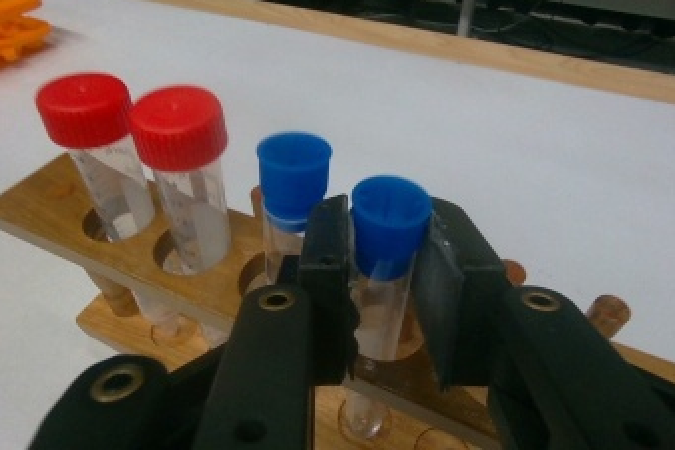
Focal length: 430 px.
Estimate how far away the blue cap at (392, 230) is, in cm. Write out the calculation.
True size ≈ 2.0 cm
Opposite edges: (392, 178), (392, 277)
Size in the image = 277 - 178 = 99 px
Depth = focal length × true size / size in the image = 430 × 2.0 / 99 = 8.7 cm
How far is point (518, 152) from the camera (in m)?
0.29
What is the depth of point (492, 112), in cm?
32.7
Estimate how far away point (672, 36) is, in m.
1.69
